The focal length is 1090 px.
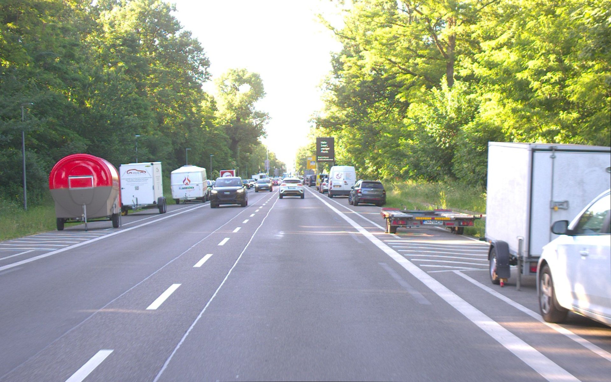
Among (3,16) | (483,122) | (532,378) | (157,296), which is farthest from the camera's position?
(483,122)

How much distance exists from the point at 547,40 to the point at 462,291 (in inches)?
1014

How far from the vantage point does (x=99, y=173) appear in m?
35.4

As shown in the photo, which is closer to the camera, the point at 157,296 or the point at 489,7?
the point at 157,296

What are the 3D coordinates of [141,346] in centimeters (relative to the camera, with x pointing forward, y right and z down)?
(986, -146, 143)

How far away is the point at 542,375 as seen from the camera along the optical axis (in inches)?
340

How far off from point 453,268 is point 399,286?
3.62 metres

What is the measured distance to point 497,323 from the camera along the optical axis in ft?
38.2

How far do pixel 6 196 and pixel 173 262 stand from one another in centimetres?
3290

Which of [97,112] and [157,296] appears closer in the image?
[157,296]

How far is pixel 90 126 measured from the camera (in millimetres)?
70769

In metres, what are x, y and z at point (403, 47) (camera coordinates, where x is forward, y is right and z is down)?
(75.96, 6.93, -9.66)

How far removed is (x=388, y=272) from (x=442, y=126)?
4791cm

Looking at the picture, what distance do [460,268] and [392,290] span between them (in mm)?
4157

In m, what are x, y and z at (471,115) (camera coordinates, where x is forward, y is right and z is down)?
(65.32, 10.09, -4.26)

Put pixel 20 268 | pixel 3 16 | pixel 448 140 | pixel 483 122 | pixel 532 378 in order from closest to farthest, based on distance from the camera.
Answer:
1. pixel 532 378
2. pixel 20 268
3. pixel 3 16
4. pixel 483 122
5. pixel 448 140

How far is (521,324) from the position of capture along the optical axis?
11606mm

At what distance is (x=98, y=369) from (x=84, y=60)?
64.8 m

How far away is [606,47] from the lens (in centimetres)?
3038

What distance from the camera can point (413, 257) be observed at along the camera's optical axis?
21.3 meters

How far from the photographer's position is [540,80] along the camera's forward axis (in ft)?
127

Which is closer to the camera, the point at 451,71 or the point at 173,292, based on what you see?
the point at 173,292

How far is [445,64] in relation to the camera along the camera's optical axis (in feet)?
243
